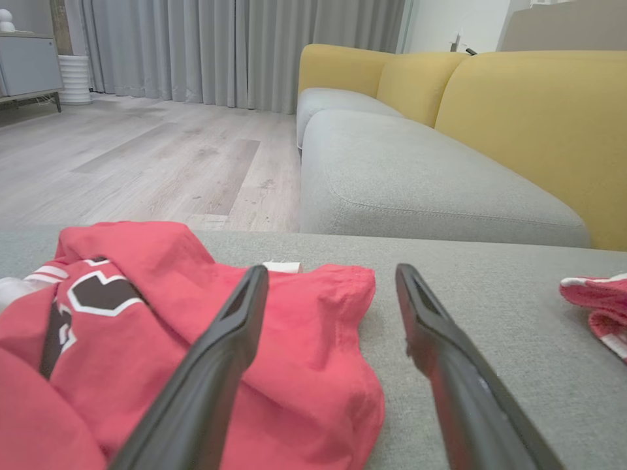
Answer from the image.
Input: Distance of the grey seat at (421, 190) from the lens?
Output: 591 millimeters
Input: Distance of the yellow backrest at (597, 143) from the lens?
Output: 659 millimeters
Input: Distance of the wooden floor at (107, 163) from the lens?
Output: 1517 millimeters
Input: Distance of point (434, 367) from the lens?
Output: 75 millimeters
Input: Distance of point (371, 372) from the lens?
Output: 167 millimeters
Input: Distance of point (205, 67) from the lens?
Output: 3174 millimeters
